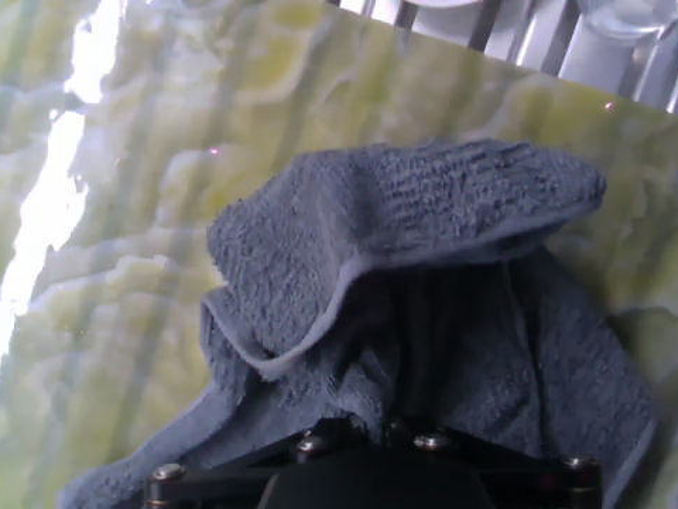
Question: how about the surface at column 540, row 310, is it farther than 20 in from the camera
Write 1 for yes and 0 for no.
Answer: 0

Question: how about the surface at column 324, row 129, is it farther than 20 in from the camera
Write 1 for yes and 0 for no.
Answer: 0

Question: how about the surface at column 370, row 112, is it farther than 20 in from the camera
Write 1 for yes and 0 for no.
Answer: 0

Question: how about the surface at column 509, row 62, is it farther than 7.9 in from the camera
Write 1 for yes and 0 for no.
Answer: 1

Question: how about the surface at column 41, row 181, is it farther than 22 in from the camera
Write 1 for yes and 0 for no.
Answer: 0

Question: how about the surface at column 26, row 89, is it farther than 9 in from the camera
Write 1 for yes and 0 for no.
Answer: 1

